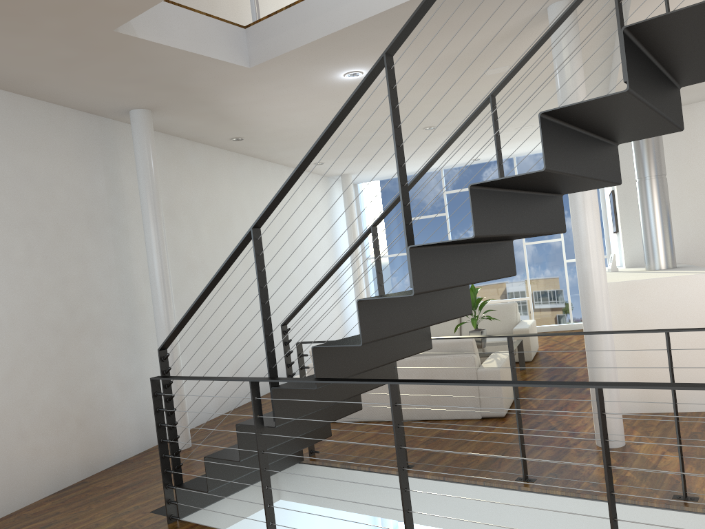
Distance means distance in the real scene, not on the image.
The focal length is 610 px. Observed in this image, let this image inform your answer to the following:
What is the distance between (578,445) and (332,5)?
2759mm

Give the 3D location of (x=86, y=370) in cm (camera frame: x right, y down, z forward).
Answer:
(-173, 58, 396)

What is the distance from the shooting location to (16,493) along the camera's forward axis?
3.40 metres

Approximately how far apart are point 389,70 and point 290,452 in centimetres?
208

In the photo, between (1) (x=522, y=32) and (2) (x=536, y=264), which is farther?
(2) (x=536, y=264)

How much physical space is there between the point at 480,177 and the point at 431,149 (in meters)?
1.73

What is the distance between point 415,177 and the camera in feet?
9.95

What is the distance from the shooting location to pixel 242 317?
19.0 ft

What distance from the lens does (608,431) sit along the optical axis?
327 centimetres

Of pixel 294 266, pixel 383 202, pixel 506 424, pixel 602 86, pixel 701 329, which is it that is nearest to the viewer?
pixel 701 329

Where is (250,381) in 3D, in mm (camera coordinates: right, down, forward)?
(-418, 417, 2512)

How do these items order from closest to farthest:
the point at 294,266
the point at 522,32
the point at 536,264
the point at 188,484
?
the point at 188,484 → the point at 522,32 → the point at 294,266 → the point at 536,264

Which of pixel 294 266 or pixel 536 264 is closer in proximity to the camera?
pixel 294 266

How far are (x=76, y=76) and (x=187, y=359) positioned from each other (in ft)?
7.63

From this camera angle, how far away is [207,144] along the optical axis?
18.1ft

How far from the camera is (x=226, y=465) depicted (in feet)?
9.59

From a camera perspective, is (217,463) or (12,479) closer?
(217,463)

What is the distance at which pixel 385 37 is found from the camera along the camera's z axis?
11.4ft

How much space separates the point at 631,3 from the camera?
2.86m

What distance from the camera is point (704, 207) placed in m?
5.25

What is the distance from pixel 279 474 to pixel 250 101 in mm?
2579

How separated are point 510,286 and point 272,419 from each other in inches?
249

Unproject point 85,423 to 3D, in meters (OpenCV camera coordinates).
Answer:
(-1.71, 0.91, 3.90)
